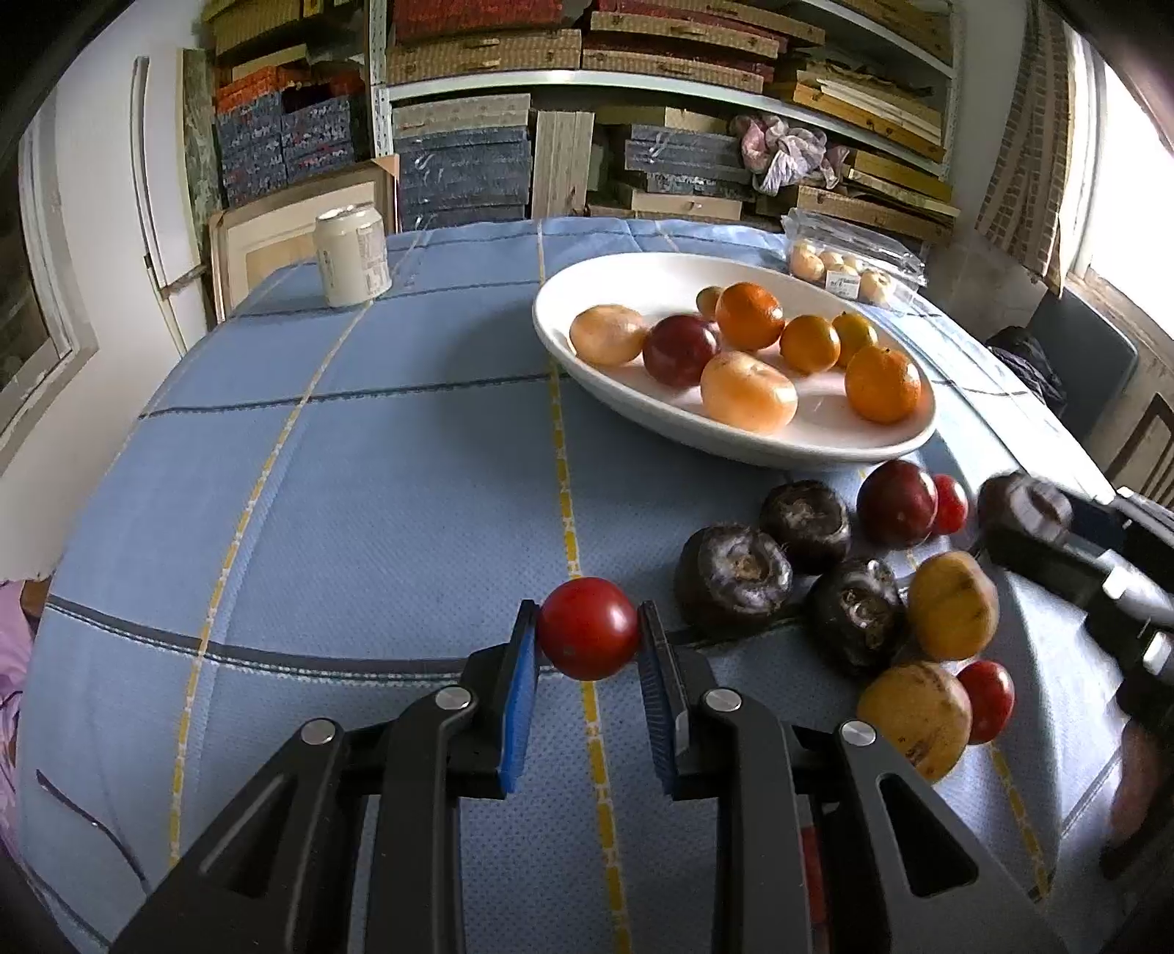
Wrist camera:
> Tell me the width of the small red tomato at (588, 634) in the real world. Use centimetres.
I'd put it at 2.5 cm.
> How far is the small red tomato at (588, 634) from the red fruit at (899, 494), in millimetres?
Just about 148 mm.
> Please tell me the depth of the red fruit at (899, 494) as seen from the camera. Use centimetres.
It's about 16.1 cm away.
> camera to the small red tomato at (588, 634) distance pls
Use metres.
It's roughly 0.108 m from the lens.
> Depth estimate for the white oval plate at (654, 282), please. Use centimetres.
Maybe 32.6 cm.
